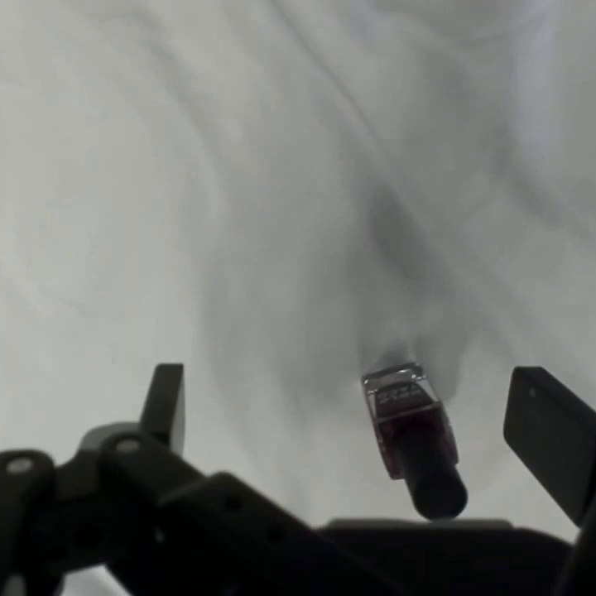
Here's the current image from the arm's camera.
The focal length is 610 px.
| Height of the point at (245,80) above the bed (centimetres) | 0.0 |
